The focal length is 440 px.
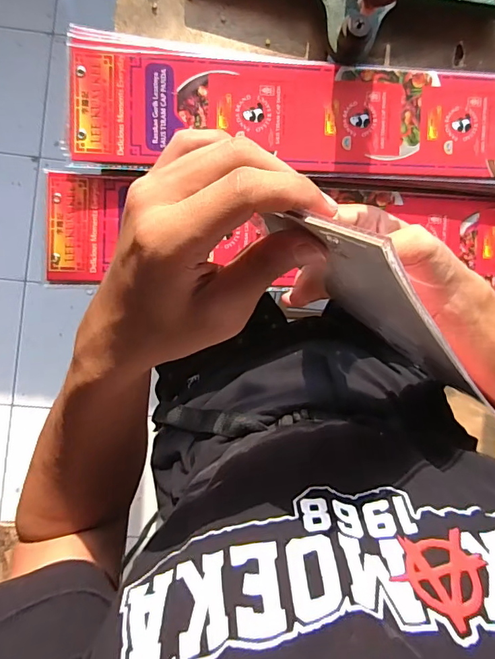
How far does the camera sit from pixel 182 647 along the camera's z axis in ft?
0.701

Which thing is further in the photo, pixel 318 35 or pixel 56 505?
pixel 318 35

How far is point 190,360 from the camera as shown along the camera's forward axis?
1.920ft

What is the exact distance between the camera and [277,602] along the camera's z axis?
21.8 cm

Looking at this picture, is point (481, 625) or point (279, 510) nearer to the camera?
point (481, 625)

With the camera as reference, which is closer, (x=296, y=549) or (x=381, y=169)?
(x=296, y=549)

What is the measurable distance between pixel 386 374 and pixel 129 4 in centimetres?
49.6

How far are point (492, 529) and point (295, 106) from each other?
15.12 inches

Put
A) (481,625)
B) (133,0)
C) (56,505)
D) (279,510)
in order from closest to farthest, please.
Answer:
(481,625), (279,510), (56,505), (133,0)

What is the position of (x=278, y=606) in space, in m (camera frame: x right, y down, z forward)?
(0.015, 0.117, 0.216)

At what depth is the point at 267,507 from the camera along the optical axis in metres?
0.272

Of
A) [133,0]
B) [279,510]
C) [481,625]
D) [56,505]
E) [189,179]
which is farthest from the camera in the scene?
[133,0]

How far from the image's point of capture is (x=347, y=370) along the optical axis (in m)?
0.515

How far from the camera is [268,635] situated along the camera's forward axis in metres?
0.205

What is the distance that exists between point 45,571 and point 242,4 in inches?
20.56

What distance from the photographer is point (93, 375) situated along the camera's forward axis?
0.236 meters

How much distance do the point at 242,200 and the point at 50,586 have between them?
27.2 centimetres

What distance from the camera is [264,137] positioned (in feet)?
1.396

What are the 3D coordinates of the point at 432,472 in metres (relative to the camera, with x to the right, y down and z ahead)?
(0.119, 0.086, 0.290)

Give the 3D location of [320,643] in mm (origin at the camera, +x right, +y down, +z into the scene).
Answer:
(30, 120, 196)

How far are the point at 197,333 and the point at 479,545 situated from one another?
0.576ft

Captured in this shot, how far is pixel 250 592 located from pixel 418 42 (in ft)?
1.700

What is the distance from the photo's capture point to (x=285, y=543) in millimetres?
243
